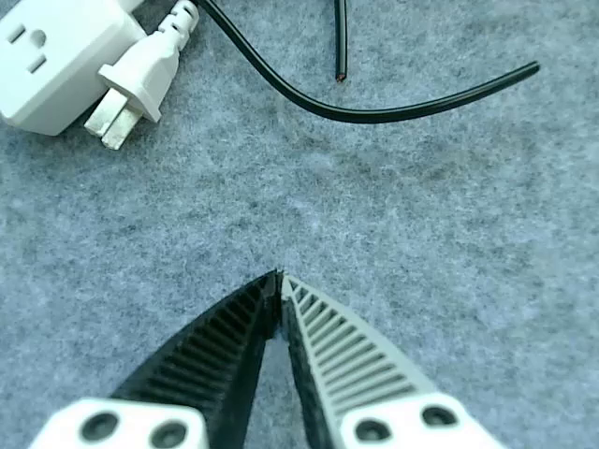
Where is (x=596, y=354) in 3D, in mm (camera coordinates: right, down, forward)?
(88, 38, 125)

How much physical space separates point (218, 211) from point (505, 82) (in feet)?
0.310

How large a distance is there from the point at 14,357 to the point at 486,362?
0.149 m

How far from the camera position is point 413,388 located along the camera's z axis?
3.15 inches

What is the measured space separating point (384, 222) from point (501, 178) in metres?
0.038

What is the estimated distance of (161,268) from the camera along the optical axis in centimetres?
13.6

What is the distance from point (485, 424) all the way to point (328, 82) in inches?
4.54

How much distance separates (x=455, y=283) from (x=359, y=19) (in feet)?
0.297

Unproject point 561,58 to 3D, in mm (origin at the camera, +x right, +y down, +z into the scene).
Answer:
(83, -53, 134)

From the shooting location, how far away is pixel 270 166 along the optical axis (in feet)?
0.449

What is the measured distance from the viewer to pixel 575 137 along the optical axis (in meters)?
0.131

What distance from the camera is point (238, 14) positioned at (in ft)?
0.466

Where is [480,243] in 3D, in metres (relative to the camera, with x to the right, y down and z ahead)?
(0.056, 0.005, 0.130)

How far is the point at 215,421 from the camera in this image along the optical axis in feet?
0.247

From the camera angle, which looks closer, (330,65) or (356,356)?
(356,356)

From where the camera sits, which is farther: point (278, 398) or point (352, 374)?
point (278, 398)

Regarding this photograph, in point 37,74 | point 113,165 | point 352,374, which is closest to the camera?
point 352,374

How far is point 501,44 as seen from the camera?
13.5cm

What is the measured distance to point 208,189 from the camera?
13.8 cm

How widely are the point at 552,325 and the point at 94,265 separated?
0.144 metres

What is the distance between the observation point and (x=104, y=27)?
12.0 cm

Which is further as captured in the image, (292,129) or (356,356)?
(292,129)

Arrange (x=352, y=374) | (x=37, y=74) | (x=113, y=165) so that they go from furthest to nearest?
(x=113, y=165), (x=37, y=74), (x=352, y=374)
